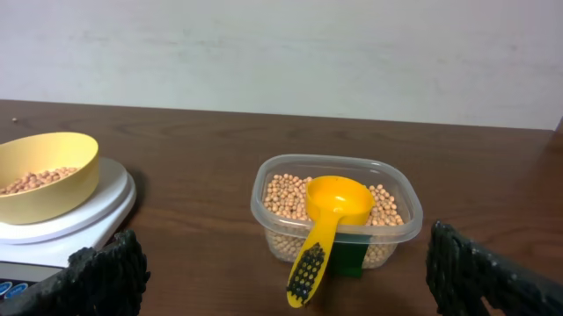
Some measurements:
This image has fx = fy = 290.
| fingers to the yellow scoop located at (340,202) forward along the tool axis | 168 mm |
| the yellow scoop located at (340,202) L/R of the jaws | Right |
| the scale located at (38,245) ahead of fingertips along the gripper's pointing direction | 137 mm |
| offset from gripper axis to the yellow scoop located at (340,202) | Right by 61 mm, down by 88 mm |
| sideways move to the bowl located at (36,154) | Left by 282 mm |
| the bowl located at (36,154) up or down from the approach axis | Down |
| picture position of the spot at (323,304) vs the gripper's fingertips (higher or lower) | Lower |
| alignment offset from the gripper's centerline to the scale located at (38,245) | Left by 231 mm, down by 119 mm |
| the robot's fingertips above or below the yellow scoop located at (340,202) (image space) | Below |
